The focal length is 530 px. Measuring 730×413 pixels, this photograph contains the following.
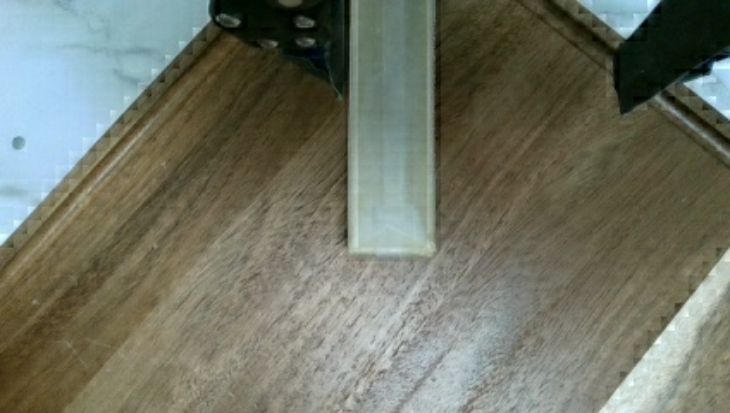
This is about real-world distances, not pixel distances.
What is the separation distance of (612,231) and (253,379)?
157 millimetres

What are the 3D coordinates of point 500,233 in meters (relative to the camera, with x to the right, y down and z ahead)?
(0.052, 0.013, 0.219)

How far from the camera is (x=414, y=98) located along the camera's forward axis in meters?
0.196

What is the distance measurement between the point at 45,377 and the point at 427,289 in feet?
0.522

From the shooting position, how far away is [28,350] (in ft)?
0.712

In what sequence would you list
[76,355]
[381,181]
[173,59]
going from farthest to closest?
[173,59], [76,355], [381,181]

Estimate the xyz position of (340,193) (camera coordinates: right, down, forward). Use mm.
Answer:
(-14, -3, 223)

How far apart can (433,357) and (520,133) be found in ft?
0.326

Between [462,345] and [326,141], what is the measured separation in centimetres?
10.1

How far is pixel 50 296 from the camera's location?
0.721 feet

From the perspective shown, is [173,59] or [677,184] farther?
[173,59]

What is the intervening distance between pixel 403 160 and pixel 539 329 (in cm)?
8.9

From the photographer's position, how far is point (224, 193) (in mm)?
224

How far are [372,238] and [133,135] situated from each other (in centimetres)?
11.7

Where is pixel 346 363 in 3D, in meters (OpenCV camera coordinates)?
(-0.011, 0.066, 0.214)

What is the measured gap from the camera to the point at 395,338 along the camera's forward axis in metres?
0.215

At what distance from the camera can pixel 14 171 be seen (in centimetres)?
24.2

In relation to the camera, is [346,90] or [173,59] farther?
[173,59]

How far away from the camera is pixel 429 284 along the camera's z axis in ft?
0.713

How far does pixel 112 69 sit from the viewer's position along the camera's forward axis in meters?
0.247

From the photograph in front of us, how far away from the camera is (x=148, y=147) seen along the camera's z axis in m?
0.227

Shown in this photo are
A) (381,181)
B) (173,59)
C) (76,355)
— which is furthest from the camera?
(173,59)
